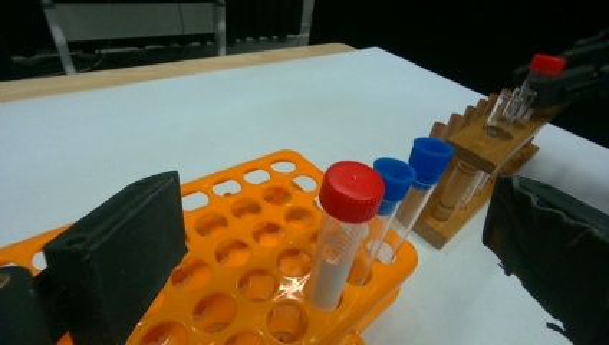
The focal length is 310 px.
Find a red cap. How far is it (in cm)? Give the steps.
Pixel: (352, 190)
Edges: (322, 182), (379, 201)
Span in the image = √((379 - 322)² + (201 - 182)²) = 60 px
Actual span ≈ 1.9 cm
Depth = focal length · actual span / span in the image = 310 · 1.9 / 60 = 9.8 cm
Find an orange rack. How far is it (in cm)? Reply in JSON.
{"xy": [231, 301], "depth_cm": 14.1}
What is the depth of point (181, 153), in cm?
28.9
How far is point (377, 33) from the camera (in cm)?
126.0
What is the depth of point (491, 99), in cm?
31.5
